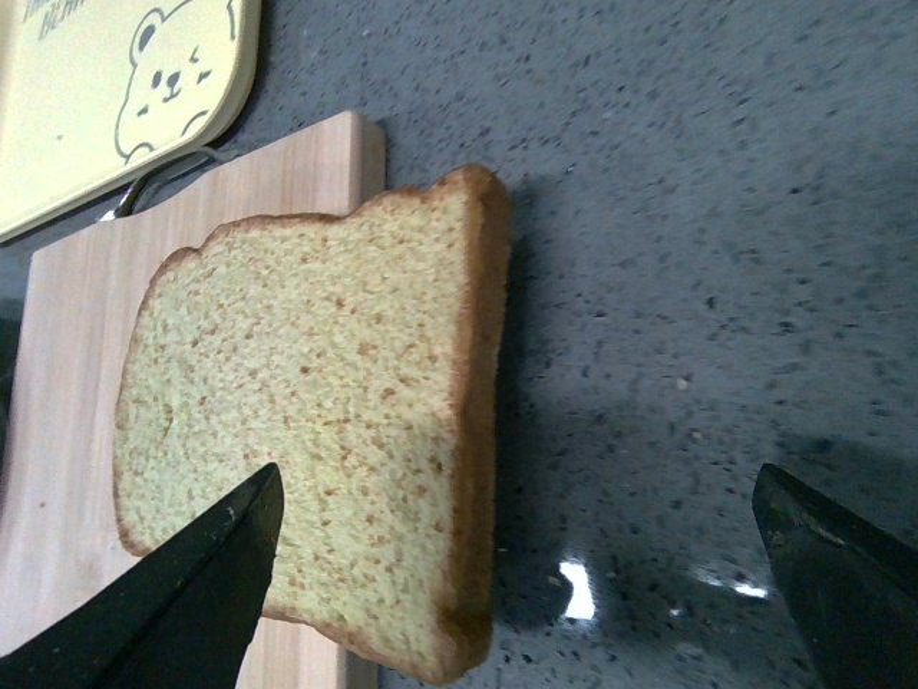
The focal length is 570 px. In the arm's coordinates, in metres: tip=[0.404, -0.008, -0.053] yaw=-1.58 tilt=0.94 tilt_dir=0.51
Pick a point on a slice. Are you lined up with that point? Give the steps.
Slice: pixel (320, 345)
Going straight down, the gripper lands at: (595, 486)
Gap right in the picture ≈ -0.060 m
Gap up in the picture ≈ 0.035 m
Picture right, in the arm's axes = (cos(yaw), sin(yaw)) = (cos(-1.58), sin(-1.58)) = (-0.009, -1.000)
Picture up, in the arm's axes = (-sin(yaw), cos(yaw)) = (1.000, -0.009)
Move = gap right × picture right + gap up × picture up = -0.060 × (-0.009, -1.000) + 0.035 × (1.000, -0.009) = (0.036, 0.060) m
Target = tip + move = (0.404, -0.008) + (0.036, 0.060) = (0.440, 0.052) m
Length of the move = √(0.036² + 0.060²) = 0.070 m
Lined up (within 0.02 m)? 0.070 ≥ 0.02, so no
